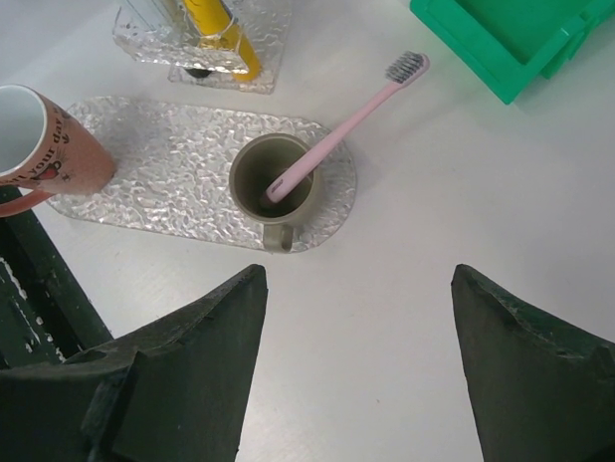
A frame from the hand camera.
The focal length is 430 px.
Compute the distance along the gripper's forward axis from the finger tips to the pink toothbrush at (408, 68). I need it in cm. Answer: around 12.6cm
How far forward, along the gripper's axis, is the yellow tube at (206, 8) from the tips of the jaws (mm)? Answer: around 216mm
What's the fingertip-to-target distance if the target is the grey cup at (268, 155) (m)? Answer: around 0.201m
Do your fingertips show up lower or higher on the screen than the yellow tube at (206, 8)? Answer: lower
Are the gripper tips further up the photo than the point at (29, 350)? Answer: yes
